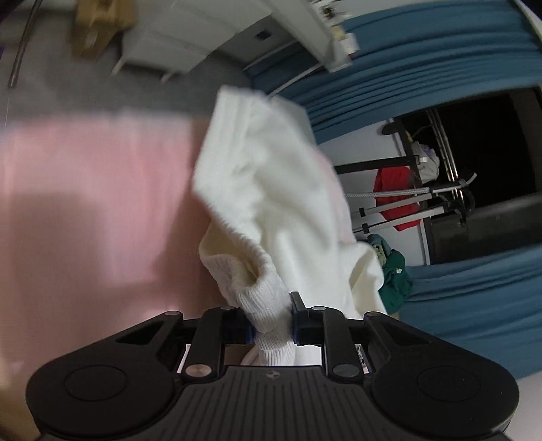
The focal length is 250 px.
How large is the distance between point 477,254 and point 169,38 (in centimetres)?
231.7

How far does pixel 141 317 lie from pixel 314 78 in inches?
72.78

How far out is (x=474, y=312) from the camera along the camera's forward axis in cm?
141.3

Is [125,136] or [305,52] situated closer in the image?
[125,136]

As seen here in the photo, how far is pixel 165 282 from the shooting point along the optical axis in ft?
0.638

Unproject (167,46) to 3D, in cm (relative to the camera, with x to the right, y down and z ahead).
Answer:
(-44.0, -78.7, 76.1)

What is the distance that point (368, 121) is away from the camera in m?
1.499

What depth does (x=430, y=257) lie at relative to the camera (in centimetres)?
159.0

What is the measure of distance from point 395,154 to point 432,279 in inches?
35.96

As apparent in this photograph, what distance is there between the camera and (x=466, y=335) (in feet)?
4.776

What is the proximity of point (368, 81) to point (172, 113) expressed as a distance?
1.272 metres

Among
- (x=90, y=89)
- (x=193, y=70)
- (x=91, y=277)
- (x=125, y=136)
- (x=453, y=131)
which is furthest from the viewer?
(x=453, y=131)

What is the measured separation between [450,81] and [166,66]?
1688 millimetres

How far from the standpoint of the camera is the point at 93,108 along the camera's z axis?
715 mm

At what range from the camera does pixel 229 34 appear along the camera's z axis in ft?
2.682

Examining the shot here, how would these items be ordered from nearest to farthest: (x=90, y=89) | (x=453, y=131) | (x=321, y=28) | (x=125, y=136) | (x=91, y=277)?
(x=91, y=277) → (x=125, y=136) → (x=90, y=89) → (x=321, y=28) → (x=453, y=131)

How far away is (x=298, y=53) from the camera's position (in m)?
1.508

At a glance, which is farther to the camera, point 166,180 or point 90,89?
point 90,89

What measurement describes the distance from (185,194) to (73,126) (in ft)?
0.431

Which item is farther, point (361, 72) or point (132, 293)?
point (361, 72)

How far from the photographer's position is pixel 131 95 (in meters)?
0.875

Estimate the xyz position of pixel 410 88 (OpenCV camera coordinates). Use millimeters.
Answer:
(904, -979, 1277)

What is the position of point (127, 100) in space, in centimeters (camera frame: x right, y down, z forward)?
(-64.0, -59.8, 85.6)
